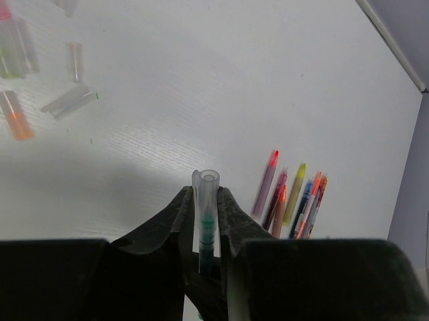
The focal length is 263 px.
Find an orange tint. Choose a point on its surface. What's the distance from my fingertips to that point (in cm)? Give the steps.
Where the fingertips would meet: at (206, 192), depth ~ 14.9 cm
Orange tint: at (15, 115), depth ~ 21.4 cm
Forward = object depth - fingertip depth = 21.4 - 14.9 = 6.5 cm
Right of the fingertips ~ -16.1 cm
Down from the fingertips ~ -5.6 cm
Total distance = sqrt(forward**2 + right**2 + down**2) = sqrt(6.5**2 + (-16.1)**2 + (-5.6)**2) = 18.2 cm
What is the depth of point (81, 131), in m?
0.243
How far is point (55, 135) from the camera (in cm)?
23.2
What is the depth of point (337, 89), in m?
0.464
